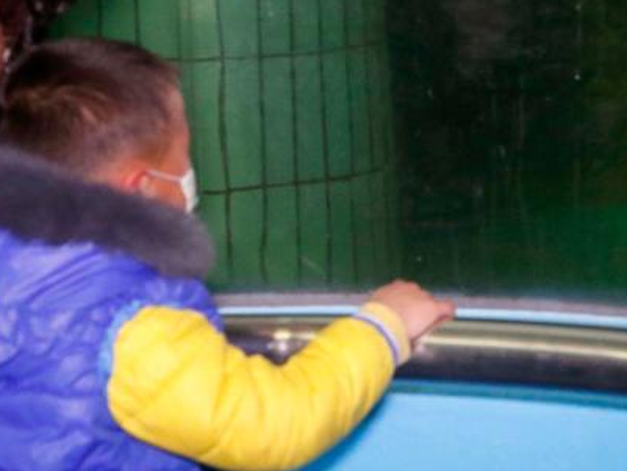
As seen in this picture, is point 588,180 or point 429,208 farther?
point 588,180

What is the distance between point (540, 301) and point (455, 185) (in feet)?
13.2

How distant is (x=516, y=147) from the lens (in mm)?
6548

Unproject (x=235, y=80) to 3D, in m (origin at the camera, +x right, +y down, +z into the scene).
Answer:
(-0.22, -0.44, 3.66)

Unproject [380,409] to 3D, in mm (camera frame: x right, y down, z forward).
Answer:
(75, 191, 1446)

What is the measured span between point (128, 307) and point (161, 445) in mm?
115

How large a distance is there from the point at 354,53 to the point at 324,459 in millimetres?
2460

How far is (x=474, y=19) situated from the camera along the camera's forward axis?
211 inches

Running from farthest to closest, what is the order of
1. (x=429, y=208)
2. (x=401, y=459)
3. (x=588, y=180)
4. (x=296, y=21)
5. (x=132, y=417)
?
(x=588, y=180) → (x=429, y=208) → (x=296, y=21) → (x=401, y=459) → (x=132, y=417)

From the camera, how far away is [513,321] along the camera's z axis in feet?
4.55

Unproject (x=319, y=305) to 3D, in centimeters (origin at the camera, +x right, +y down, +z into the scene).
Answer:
(1, 8, 156)

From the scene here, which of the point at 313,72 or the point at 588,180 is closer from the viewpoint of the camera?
the point at 313,72

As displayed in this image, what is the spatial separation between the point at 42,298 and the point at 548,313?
26.0 inches

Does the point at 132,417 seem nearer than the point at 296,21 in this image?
Yes

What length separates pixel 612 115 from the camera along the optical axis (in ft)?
19.7

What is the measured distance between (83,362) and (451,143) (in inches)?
183

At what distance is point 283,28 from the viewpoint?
12.0 feet

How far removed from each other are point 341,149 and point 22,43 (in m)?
2.63

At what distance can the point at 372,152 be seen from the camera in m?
3.89

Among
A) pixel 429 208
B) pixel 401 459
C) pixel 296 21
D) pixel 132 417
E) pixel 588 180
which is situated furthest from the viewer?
pixel 588 180

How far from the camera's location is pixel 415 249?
496 centimetres

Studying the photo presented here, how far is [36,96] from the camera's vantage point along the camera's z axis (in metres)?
1.13

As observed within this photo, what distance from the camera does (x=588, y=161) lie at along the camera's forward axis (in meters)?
6.16
